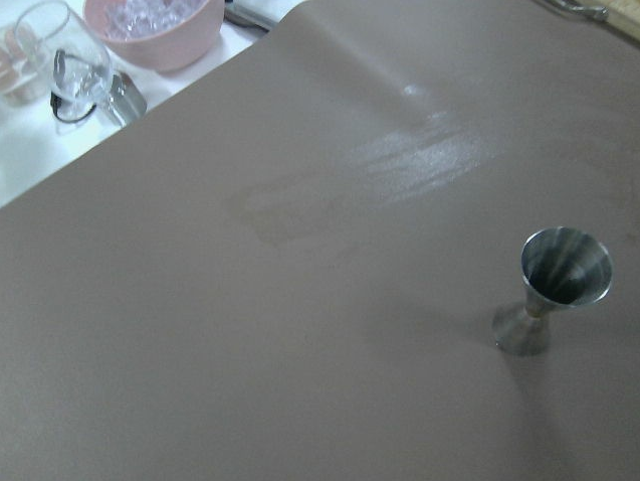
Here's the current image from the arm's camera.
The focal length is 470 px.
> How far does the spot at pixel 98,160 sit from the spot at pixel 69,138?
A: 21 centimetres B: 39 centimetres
A
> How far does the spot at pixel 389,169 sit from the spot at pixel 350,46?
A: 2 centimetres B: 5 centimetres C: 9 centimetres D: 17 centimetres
D
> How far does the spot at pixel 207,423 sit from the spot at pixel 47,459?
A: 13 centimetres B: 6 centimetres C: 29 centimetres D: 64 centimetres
A
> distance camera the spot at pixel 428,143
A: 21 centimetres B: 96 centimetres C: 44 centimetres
C
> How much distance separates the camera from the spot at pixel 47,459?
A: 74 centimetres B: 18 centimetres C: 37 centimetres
C
